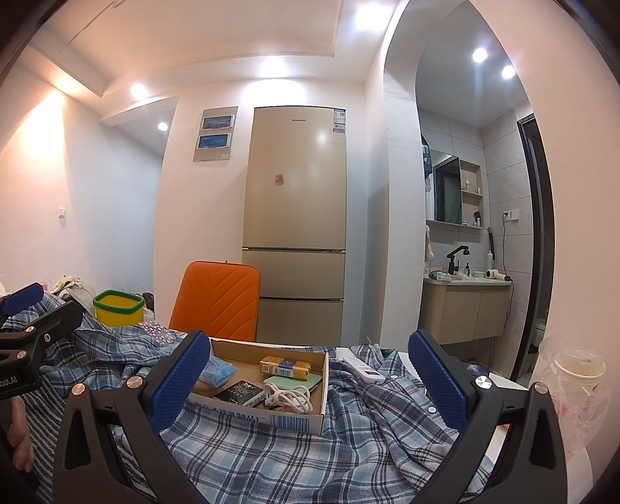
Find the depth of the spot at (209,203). 1659 mm
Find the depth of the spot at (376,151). 1477 mm
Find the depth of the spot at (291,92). 1630 mm
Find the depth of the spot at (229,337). 712 mm
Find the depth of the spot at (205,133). 1628 mm
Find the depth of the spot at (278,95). 1629 mm
